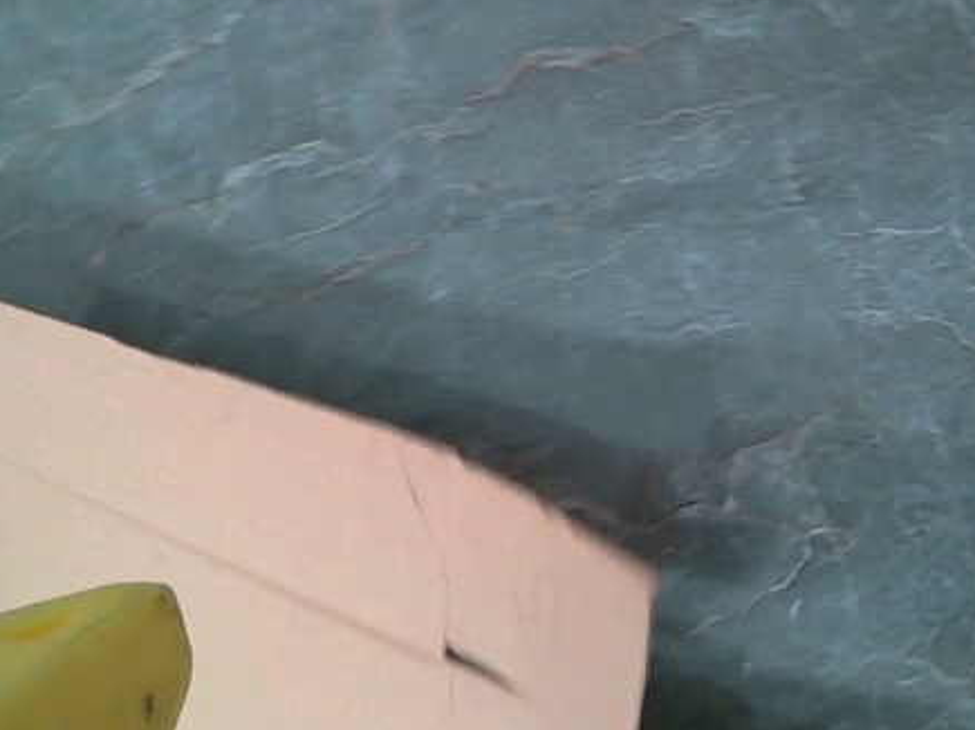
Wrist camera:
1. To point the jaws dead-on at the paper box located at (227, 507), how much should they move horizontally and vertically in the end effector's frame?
left by 0.081 metres / down by 0.045 metres
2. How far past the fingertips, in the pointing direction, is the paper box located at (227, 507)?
0.074 metres
